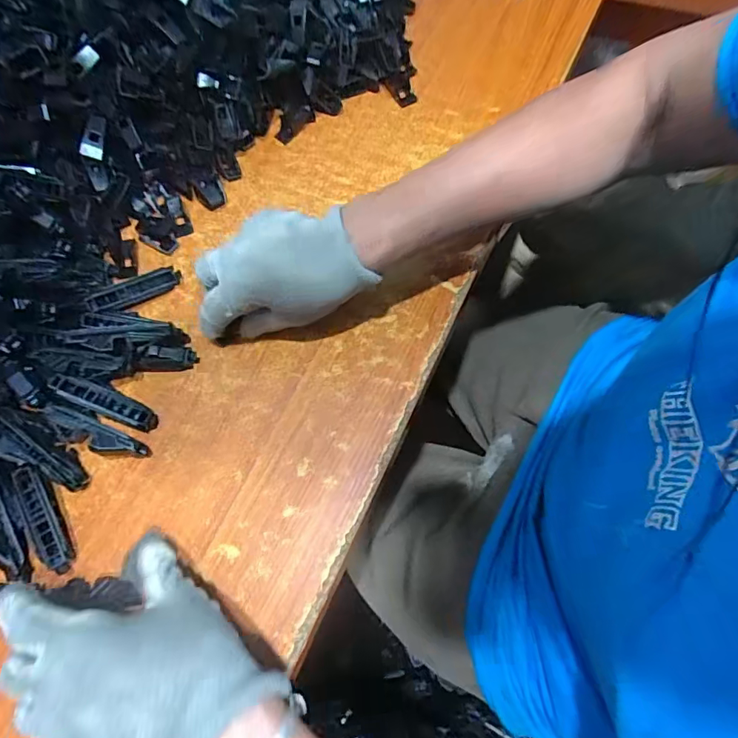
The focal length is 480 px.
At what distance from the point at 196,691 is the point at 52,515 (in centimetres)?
18.6

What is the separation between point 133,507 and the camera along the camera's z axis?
0.349 meters

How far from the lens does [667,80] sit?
0.291m

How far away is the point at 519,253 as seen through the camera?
1.998 ft

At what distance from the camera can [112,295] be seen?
402 millimetres

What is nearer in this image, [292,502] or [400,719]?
[292,502]

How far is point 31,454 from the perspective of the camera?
0.347 meters

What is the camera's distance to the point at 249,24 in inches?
17.43

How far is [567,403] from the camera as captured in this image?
419 mm

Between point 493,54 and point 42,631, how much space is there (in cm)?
62.6

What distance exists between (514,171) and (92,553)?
395 millimetres

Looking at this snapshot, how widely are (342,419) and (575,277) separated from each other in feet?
1.236

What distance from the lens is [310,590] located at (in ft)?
1.026

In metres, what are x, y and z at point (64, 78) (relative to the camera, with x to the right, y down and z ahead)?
(-0.266, -0.253, 0.416)

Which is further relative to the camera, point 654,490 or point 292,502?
point 292,502

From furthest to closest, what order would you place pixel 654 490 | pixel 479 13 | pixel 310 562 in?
pixel 479 13, pixel 310 562, pixel 654 490

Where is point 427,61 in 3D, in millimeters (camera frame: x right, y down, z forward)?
(63, -330, 511)

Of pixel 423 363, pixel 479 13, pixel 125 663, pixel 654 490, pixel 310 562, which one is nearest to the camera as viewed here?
pixel 125 663

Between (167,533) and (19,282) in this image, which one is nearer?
(167,533)

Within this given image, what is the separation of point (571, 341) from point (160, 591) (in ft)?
1.479

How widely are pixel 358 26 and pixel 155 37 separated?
19.6cm

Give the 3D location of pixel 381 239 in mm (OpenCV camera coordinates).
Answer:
(9, -88, 324)

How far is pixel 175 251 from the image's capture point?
436 mm
